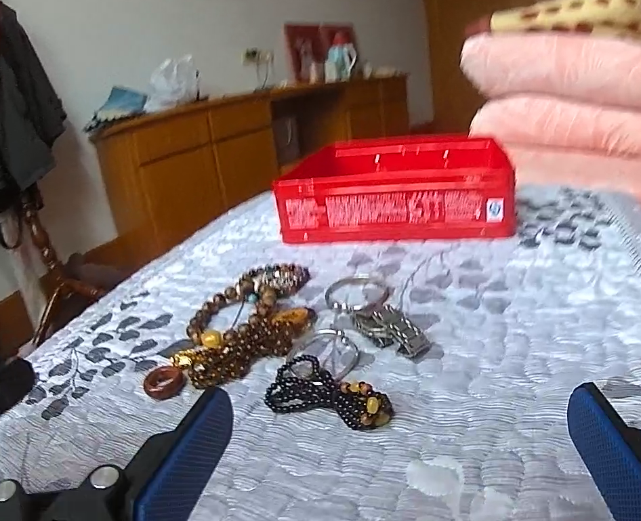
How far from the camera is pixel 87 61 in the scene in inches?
63.84

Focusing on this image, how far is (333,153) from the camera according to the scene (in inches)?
23.92

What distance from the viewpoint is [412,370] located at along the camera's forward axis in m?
0.231

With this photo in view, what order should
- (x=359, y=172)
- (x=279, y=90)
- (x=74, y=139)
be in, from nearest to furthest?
(x=359, y=172)
(x=74, y=139)
(x=279, y=90)

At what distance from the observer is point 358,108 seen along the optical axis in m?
2.521

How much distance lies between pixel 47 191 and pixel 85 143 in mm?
288

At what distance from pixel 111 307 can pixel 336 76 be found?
234.4 cm

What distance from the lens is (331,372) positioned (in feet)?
0.797

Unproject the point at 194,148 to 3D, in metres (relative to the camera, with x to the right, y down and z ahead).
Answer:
(-0.561, -0.477, 1.713)

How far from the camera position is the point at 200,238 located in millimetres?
514

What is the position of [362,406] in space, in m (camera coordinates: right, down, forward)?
(0.019, 0.070, 0.191)

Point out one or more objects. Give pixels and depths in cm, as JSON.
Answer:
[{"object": "bedspread", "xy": [467, 485], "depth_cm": 15.0}]

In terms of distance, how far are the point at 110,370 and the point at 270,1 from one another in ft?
9.003

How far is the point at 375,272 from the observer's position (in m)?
0.352

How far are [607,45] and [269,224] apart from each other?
2.982 ft

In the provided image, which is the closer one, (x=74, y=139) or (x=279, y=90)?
(x=74, y=139)

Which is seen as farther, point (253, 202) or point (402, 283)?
point (253, 202)

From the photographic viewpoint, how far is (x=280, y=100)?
218.7 centimetres
